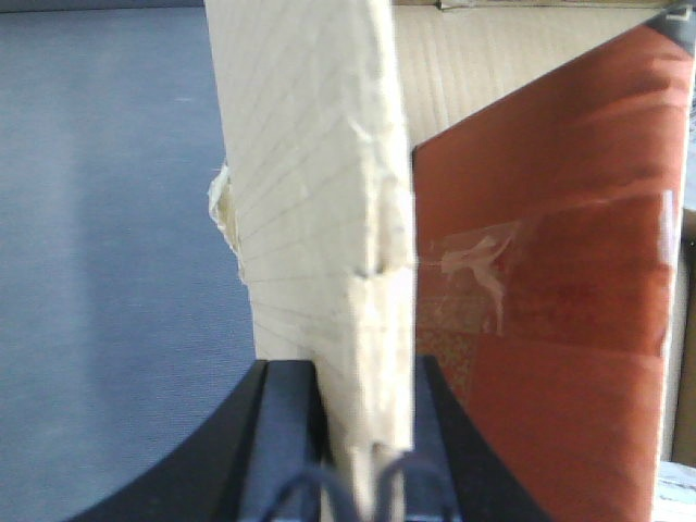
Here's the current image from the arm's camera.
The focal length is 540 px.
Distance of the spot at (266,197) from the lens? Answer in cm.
14.5cm
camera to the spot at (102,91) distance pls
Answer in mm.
652mm
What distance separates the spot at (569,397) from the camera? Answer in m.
0.150m
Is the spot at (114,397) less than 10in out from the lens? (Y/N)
N
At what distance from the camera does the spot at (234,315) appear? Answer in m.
0.477m
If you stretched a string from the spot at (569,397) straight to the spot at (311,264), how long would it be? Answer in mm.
89mm
